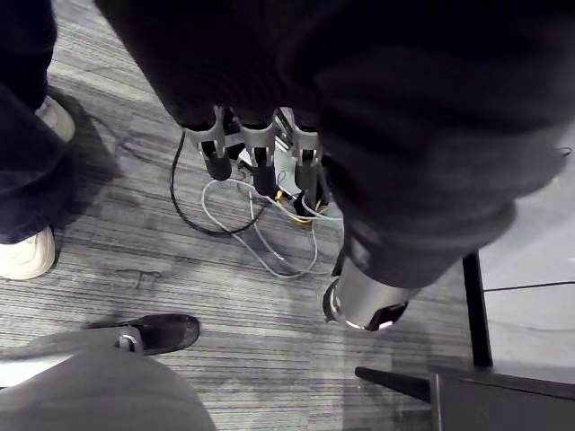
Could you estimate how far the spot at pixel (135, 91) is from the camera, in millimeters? 605 millimeters or so.
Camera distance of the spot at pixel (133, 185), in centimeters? The depth is 55 centimeters.
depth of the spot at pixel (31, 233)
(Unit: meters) Around 0.44 meters.
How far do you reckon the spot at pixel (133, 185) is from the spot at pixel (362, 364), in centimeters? Best guess: 64 centimeters.
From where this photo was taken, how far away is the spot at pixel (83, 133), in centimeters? 54 centimeters, roughly.
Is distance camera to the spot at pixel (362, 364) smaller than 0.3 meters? Nope
